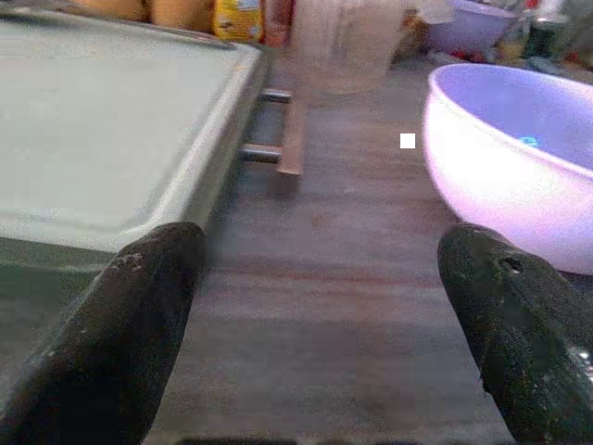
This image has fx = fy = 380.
How far is the lilac bowl located at [519, 158] from me, looking through this camera? Give it in inches. Answer: Relative to the camera, the lilac bowl located at [519, 158] sits at a depth of 4.7 inches.
how far is the point at [346, 325] from the lilac bowl located at [519, 158] in real life
Give it in inches. Answer: The real-world distance between the lilac bowl located at [519, 158] and the point at [346, 325] is approximately 3.1 inches.
does the camera sit more than 8.6 inches from the point at [398, 266]
(yes/no) Answer: No.
how far away is the point at [485, 240] from the camera in this shot
Give it in inches. Answer: The point at [485, 240] sits 3.3 inches from the camera.
What's the z-distance of the point at [130, 106] from the camera? Give it in inches. Answer: The point at [130, 106] lies at roughly 7.5 inches from the camera.
